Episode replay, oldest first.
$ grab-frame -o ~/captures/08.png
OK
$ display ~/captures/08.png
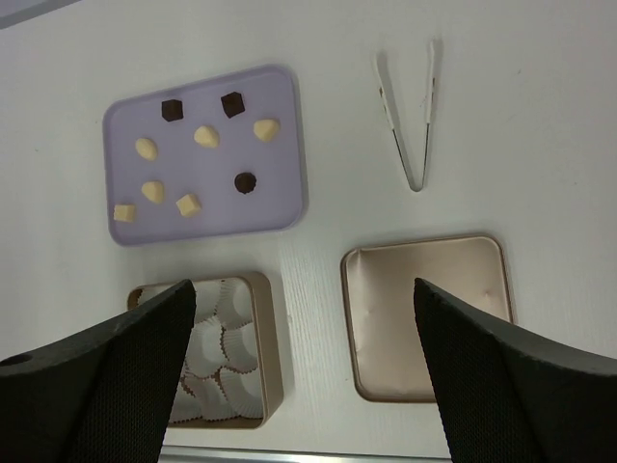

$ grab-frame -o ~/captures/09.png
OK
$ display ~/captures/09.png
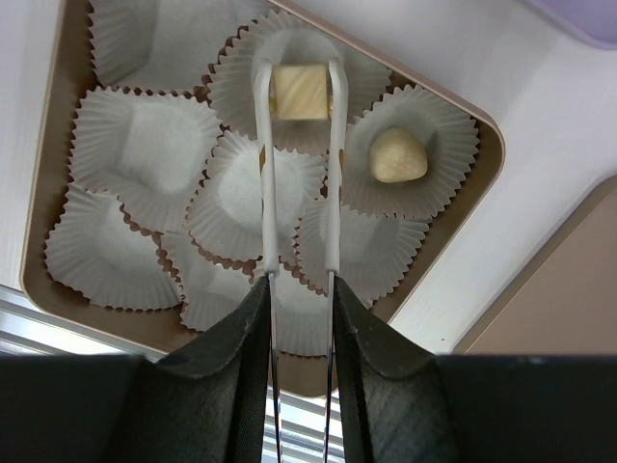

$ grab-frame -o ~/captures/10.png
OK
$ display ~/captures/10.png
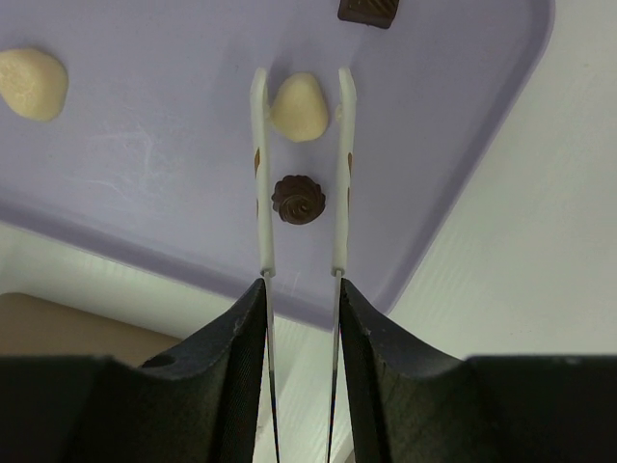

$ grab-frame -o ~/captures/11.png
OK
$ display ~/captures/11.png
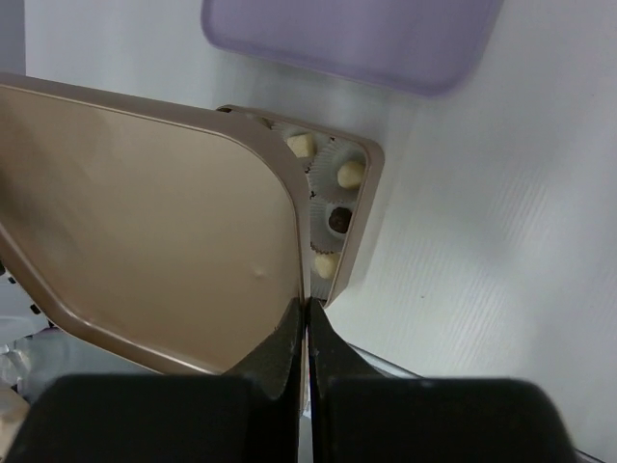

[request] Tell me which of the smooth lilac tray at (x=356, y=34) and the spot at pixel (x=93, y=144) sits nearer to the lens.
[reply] spot at pixel (x=93, y=144)
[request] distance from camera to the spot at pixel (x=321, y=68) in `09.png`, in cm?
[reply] 16.3
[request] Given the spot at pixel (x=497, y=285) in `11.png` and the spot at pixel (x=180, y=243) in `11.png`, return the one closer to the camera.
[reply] spot at pixel (x=180, y=243) in `11.png`
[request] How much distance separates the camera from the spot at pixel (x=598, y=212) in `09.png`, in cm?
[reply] 22.8
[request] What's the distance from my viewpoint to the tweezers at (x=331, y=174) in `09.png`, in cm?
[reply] 15.2
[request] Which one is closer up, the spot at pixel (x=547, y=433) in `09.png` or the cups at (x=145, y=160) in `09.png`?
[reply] spot at pixel (x=547, y=433) in `09.png`
